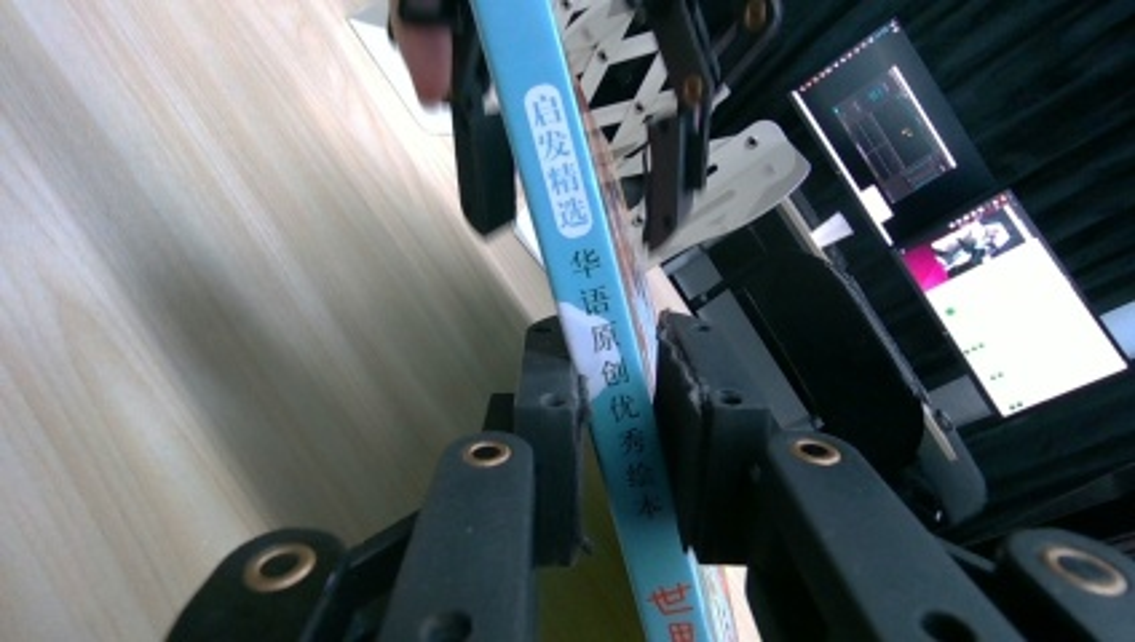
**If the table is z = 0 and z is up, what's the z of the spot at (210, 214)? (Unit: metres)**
0.000

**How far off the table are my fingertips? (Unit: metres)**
0.117

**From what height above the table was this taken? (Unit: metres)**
0.161

